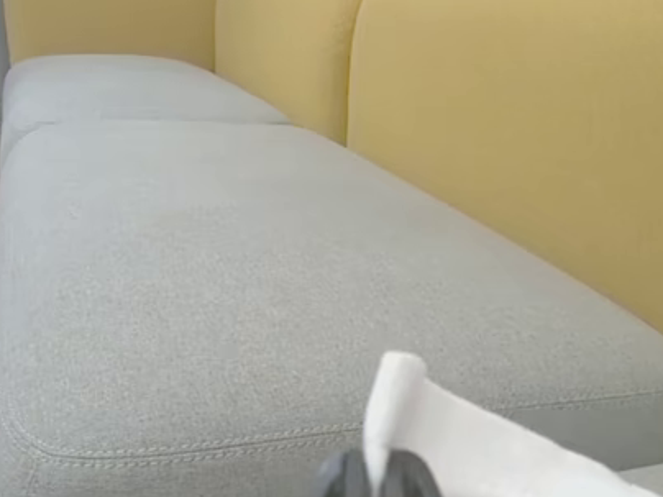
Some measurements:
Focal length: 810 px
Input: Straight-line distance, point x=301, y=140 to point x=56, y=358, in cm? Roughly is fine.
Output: Approximately 75 centimeters.
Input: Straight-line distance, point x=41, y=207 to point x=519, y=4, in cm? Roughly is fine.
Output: Approximately 58 centimeters.
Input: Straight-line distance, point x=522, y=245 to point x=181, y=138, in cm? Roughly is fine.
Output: Approximately 53 centimeters.
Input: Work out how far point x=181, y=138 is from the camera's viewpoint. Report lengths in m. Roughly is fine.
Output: Approximately 1.18 meters.
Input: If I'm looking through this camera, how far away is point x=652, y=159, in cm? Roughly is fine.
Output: Approximately 72 centimeters.
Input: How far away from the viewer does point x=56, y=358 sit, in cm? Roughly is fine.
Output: Approximately 54 centimeters.
